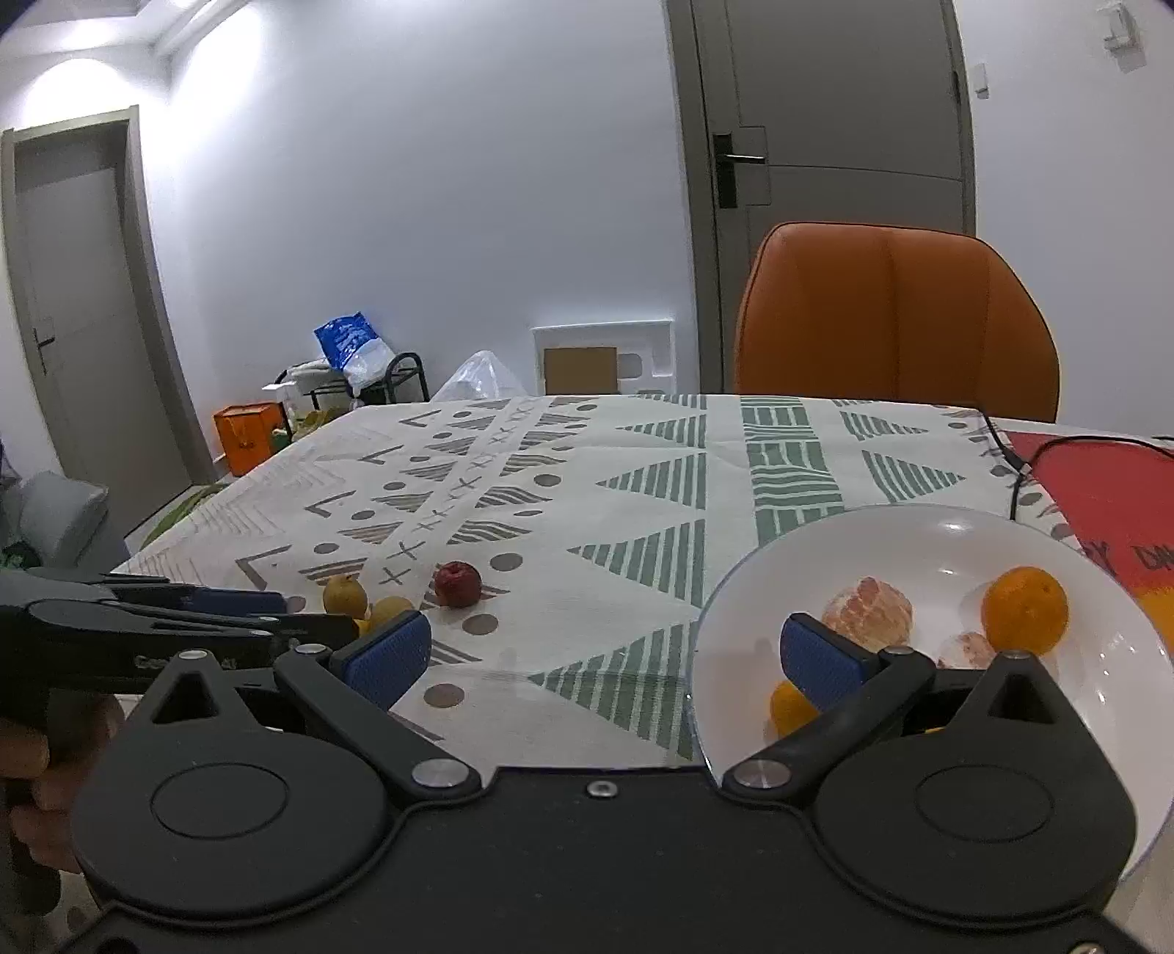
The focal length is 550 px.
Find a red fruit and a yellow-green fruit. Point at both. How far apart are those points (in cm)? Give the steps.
Red fruit: pixel (458, 581), depth ≈ 27.0 cm
Yellow-green fruit: pixel (344, 594), depth ≈ 26.3 cm
Gap across the image ≈ 6.4 cm
Depth gap = 27.0 - 26.3 = 0.7 cm
Distance = √(gap across the image² + depth gap²) = √(6.4² + 0.7²) = 6.4 cm
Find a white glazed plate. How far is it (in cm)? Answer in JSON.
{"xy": [939, 555], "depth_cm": 22.5}
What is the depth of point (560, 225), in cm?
158.5
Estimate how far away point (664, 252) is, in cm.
155.2
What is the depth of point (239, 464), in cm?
226.4
